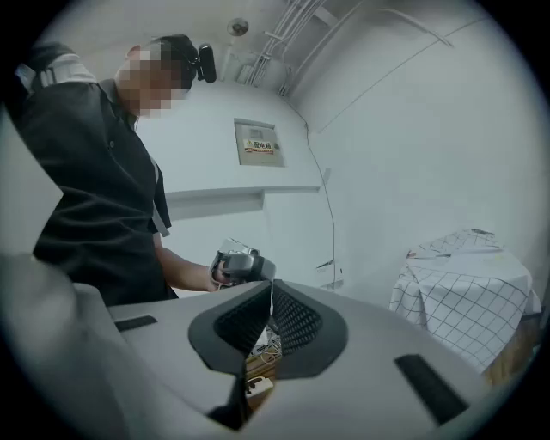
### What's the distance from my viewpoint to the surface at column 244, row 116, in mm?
1134 millimetres

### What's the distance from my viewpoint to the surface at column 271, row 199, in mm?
1132 millimetres

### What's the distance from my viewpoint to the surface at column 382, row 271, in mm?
898 millimetres

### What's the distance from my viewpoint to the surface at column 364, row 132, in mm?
923 millimetres

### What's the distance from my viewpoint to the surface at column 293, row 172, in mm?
1237 millimetres

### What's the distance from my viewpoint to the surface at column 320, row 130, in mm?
1334 millimetres

